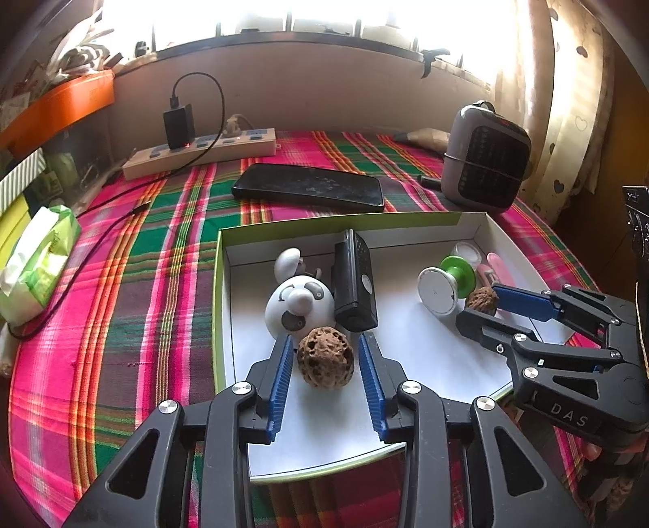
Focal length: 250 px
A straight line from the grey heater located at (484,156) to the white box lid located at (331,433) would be 30.8 cm long.
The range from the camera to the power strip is 29.8 cm.
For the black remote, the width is 2.6 cm.
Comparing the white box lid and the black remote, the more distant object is the black remote.
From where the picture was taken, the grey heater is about 22.4 cm away.
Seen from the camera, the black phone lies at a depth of 24.8 cm.
